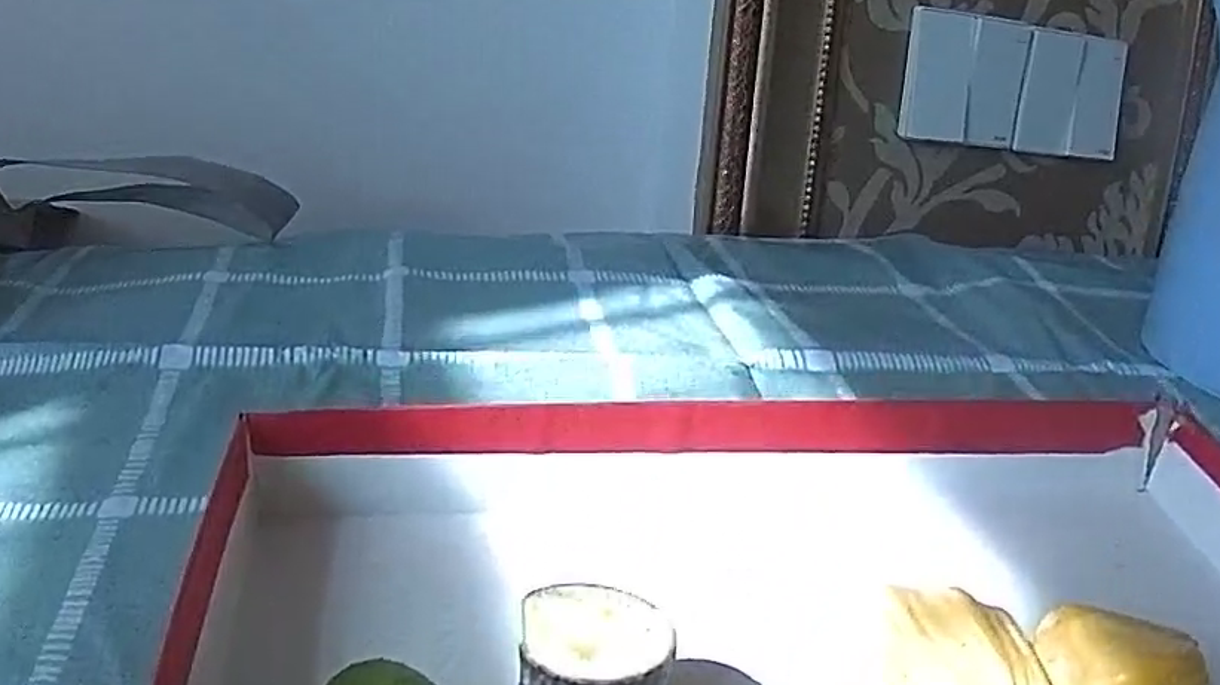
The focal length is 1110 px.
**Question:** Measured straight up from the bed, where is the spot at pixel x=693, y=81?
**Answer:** 0.075 metres

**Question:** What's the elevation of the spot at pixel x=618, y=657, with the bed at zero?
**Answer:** 0.036 metres

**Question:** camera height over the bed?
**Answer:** 0.178 metres

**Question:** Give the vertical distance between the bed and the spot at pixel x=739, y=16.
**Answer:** 0.121 metres

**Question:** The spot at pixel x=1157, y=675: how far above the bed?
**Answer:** 0.023 metres

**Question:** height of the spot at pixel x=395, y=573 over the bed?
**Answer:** 0.000 metres

